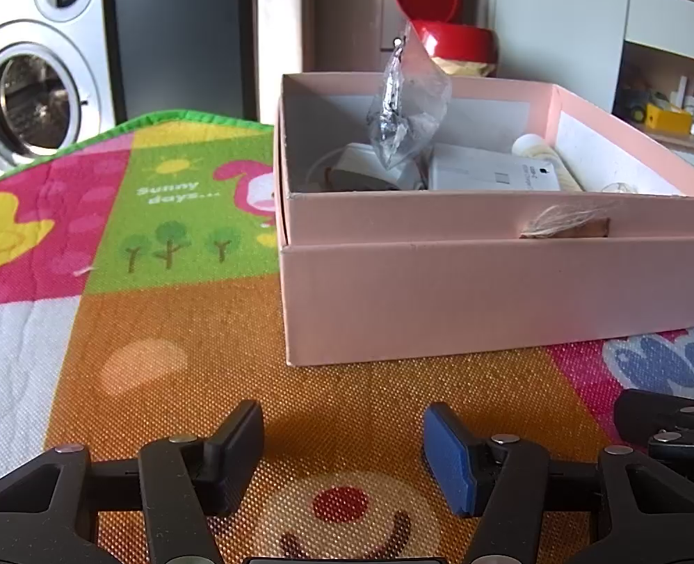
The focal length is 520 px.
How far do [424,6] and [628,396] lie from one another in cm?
128.8

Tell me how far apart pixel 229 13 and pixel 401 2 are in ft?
1.419

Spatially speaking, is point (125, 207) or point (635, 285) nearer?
point (635, 285)

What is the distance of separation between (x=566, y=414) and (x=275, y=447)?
104mm

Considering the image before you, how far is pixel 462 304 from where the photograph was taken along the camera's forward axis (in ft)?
0.601

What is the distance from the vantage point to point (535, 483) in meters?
0.083

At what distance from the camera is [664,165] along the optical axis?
23.1 centimetres

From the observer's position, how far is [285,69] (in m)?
1.107

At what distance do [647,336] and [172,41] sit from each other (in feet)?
3.865

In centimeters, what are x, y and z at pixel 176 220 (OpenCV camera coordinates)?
(-9.9, -3.6, 29.0)

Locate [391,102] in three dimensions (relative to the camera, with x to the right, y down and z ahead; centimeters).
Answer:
(1.9, -7.5, 20.8)

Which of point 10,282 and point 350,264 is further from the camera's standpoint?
point 10,282

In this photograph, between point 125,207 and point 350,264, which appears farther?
point 125,207

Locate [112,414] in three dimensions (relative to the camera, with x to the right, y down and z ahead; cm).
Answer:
(-8.3, 4.7, 16.8)

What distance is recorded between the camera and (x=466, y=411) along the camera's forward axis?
0.176 meters

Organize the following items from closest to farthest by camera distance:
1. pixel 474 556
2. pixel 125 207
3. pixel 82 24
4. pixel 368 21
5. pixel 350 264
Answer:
pixel 474 556
pixel 350 264
pixel 125 207
pixel 82 24
pixel 368 21

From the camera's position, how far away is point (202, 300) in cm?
22.7

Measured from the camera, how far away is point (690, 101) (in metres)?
1.668

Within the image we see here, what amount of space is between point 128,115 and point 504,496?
133.4 cm

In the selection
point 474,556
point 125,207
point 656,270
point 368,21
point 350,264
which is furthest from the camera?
point 368,21

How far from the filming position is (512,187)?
0.814 feet

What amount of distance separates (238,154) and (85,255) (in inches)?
6.10

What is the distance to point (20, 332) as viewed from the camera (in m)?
0.201
